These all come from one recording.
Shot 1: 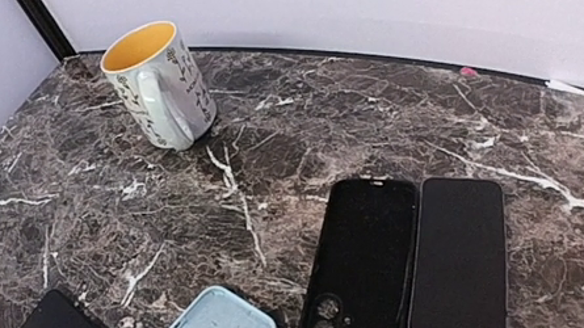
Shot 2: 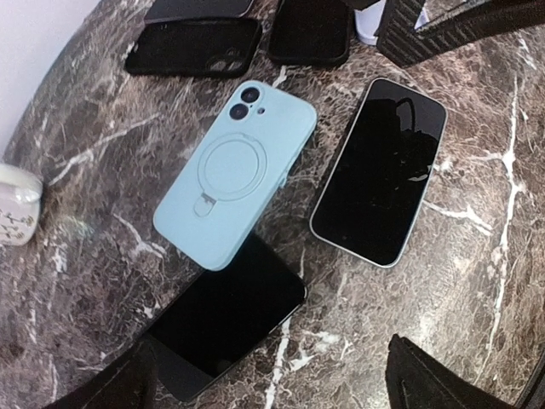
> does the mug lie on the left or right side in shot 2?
left
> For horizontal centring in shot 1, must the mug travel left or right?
right
